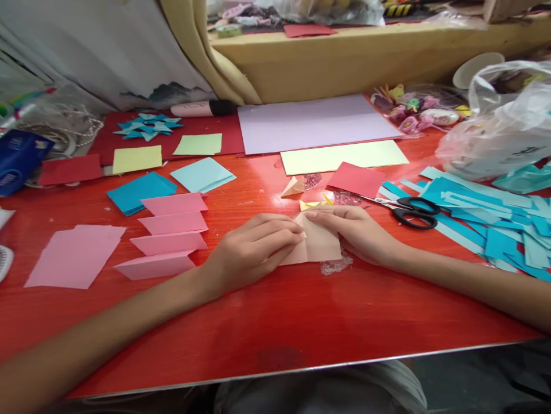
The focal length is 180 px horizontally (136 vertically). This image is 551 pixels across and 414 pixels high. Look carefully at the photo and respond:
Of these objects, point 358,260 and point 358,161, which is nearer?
point 358,260

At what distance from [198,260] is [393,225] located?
0.836 ft

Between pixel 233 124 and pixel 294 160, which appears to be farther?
pixel 233 124

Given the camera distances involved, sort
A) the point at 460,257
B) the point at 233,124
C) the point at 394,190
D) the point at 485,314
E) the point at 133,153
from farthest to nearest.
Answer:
the point at 233,124, the point at 133,153, the point at 394,190, the point at 460,257, the point at 485,314

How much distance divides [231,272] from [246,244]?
37 mm

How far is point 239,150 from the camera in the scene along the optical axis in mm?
345

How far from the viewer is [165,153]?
0.34 m

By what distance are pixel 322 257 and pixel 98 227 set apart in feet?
1.03

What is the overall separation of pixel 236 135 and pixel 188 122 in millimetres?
132

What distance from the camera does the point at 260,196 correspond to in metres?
0.28

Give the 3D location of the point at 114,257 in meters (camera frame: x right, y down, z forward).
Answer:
(-0.205, 0.085, 0.231)

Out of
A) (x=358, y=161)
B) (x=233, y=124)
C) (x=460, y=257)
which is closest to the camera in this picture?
(x=460, y=257)

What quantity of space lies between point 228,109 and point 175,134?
0.477 feet

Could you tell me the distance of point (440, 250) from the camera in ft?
0.71

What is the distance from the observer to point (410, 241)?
0.23 m

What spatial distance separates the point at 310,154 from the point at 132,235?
0.33 m

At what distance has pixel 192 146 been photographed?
353 mm

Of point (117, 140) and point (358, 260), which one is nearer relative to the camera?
point (358, 260)

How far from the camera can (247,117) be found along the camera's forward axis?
1.310ft

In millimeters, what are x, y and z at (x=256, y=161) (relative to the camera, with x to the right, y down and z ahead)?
(-34, -105, 325)

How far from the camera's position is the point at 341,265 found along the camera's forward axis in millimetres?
209

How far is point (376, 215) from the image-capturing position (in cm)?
25.1

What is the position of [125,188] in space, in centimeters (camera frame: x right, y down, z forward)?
(-24.0, -3.8, 29.7)
